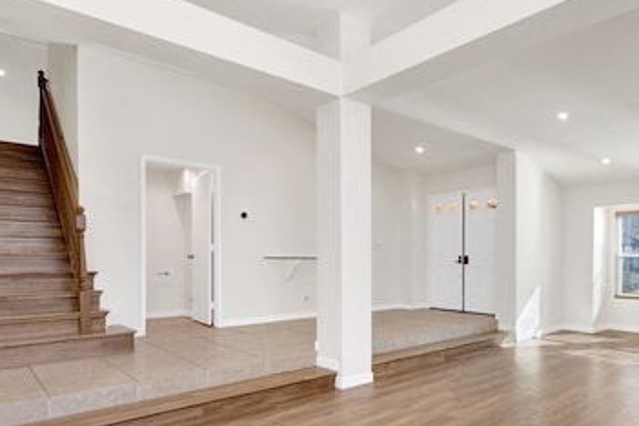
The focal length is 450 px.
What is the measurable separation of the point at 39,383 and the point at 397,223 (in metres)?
5.85

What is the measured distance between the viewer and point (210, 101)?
653cm

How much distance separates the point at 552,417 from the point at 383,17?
3.90 metres

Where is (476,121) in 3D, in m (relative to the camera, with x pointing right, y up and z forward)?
(1.95, 1.11, 5.44)

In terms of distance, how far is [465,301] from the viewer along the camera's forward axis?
23.7 ft

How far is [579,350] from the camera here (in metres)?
5.27

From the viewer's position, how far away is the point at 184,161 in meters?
6.24

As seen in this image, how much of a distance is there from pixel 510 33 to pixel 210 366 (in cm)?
334

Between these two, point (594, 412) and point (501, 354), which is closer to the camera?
point (594, 412)

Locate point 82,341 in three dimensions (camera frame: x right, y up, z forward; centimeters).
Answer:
(-202, -118, 441)

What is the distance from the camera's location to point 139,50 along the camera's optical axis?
11.9 ft

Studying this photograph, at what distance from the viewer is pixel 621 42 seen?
3.54m

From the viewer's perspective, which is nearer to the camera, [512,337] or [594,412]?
[594,412]

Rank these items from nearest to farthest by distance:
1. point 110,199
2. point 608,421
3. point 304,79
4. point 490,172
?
point 608,421, point 304,79, point 110,199, point 490,172

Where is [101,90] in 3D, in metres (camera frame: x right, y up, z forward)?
(-2.30, 1.29, 5.90)

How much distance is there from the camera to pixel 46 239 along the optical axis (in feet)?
18.1

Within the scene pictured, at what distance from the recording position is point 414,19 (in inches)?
180

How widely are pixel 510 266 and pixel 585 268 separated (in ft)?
6.22

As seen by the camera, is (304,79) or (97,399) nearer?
(97,399)

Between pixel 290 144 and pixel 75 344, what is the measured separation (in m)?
3.87

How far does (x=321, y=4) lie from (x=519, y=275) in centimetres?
422

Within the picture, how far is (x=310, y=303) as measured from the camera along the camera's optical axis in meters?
7.02

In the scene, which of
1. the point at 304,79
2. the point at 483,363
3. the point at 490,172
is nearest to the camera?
the point at 304,79
